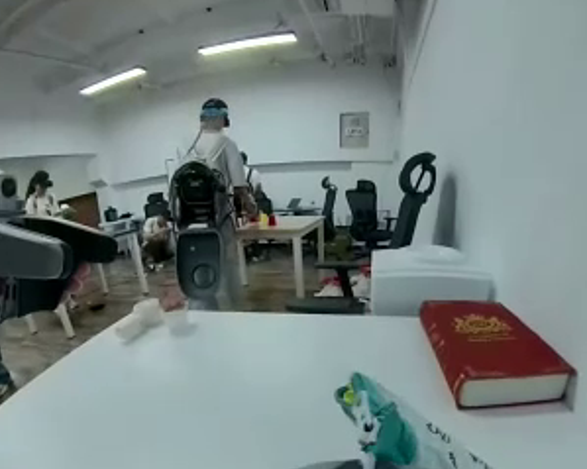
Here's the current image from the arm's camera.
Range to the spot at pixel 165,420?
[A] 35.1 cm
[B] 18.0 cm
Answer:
A
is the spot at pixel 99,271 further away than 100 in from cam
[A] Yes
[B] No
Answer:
A
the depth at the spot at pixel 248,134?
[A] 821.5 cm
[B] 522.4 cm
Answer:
B
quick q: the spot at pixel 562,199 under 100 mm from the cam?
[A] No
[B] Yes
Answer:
A
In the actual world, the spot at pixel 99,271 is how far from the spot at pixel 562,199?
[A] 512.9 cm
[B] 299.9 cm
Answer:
A
